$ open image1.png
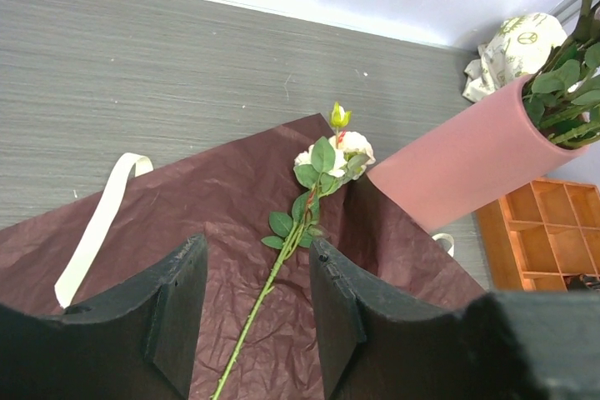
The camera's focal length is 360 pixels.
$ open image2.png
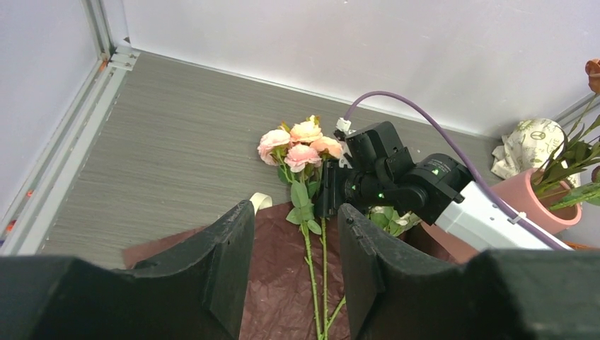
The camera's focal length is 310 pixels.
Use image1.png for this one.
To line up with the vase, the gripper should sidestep right.
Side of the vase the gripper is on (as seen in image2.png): left
